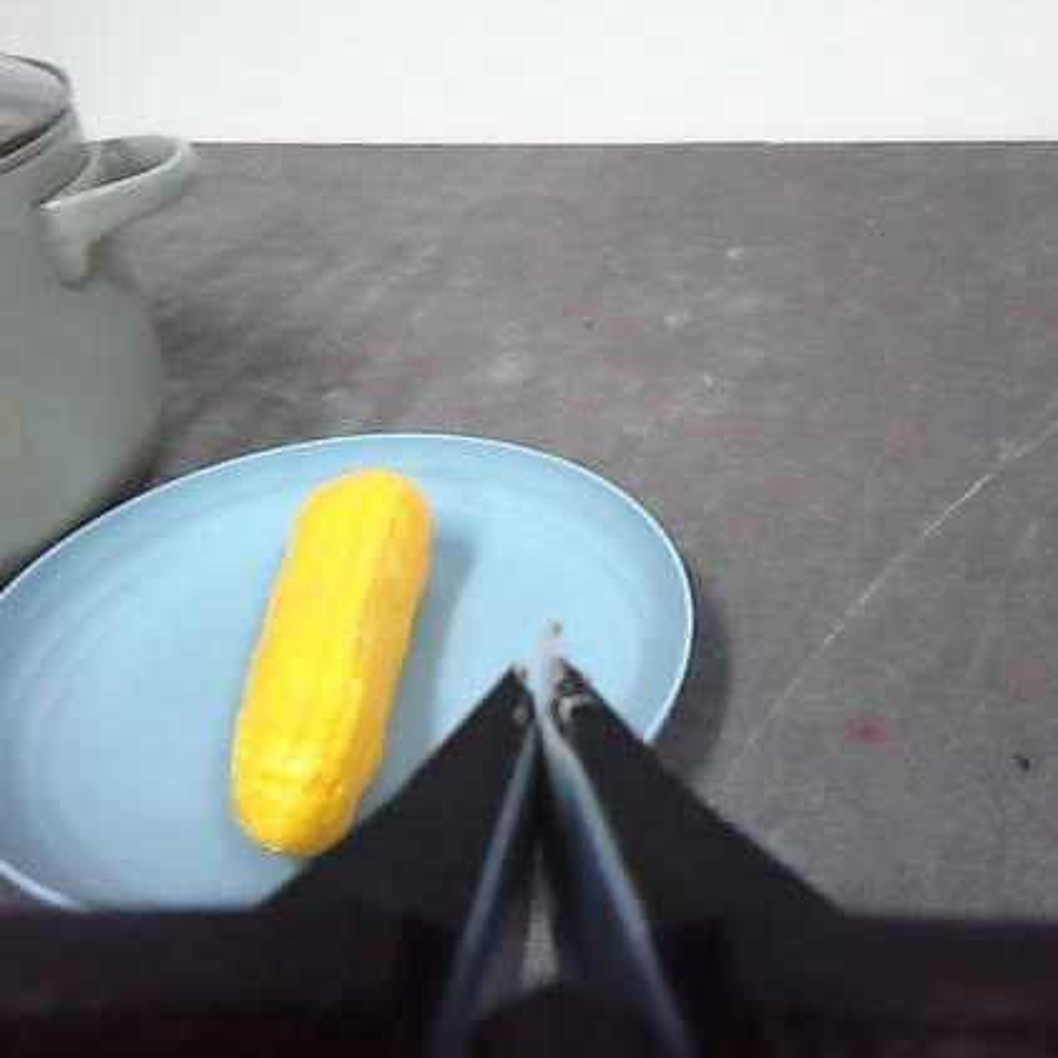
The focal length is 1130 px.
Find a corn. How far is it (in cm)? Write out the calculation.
Pixel: (348, 591)
Edge pixels: (260, 643), (398, 678)
Span in the image = √((398 − 260)² + (678 − 643)²) = 142 px
Actual span ≈ 3.6 cm
Distance = focal length × actual span ÷ span in the image = 1130 × 3.6 ÷ 142 = 28.6 cm
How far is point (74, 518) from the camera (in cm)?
35.7
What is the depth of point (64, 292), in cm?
34.2
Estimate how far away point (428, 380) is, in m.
0.483
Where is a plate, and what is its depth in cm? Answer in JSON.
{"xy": [89, 697], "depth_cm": 31.7}
